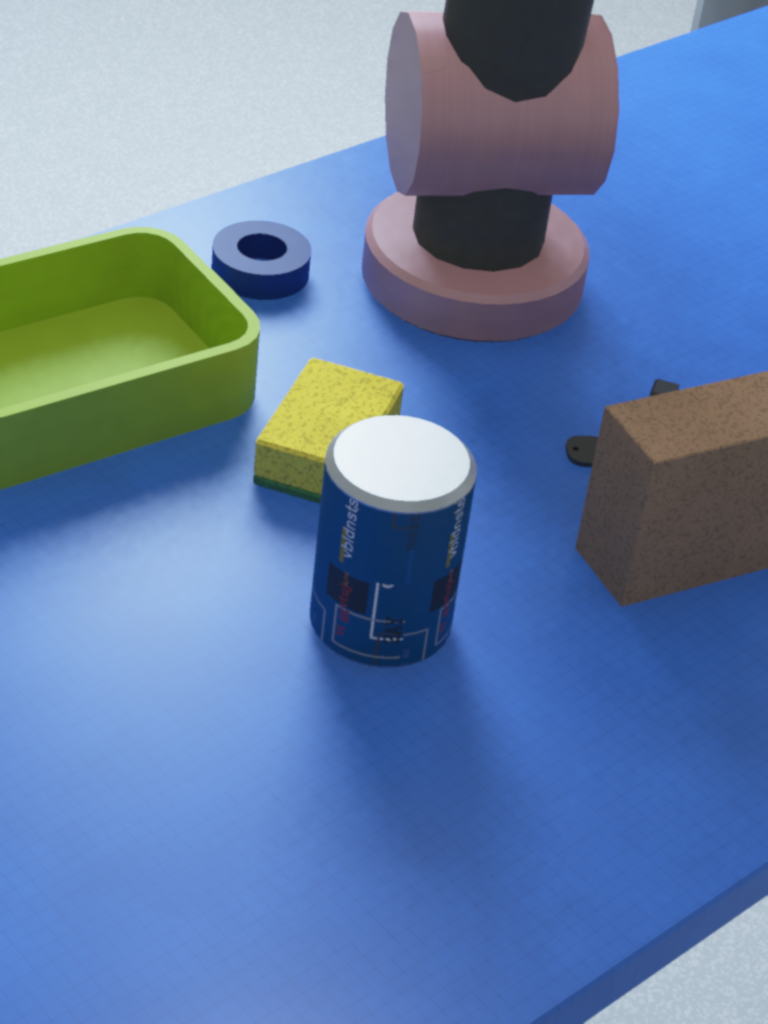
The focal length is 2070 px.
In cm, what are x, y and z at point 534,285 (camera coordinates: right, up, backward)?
(9.2, 13.9, -126.7)

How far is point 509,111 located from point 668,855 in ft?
1.498

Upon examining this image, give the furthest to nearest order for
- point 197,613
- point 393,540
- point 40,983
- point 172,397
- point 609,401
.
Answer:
1. point 609,401
2. point 172,397
3. point 197,613
4. point 393,540
5. point 40,983

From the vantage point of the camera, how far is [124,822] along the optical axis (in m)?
0.950

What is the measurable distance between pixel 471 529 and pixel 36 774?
0.961 feet

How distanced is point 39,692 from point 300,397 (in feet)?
0.811

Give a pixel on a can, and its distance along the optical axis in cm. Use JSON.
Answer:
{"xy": [391, 540], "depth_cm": 98.6}

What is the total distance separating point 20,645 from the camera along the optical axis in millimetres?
1032

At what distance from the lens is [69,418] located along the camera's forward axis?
1120 millimetres

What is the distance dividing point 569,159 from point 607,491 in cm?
23.7

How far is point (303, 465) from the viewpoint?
112.7 centimetres

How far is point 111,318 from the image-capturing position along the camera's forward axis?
125.1cm

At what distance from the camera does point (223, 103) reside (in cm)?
308.2

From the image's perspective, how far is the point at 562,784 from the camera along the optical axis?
0.996 metres

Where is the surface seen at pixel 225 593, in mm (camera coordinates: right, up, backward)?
(-83, -42, -1077)

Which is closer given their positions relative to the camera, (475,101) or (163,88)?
(475,101)

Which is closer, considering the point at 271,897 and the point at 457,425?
the point at 271,897

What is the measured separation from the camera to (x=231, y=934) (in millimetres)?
907
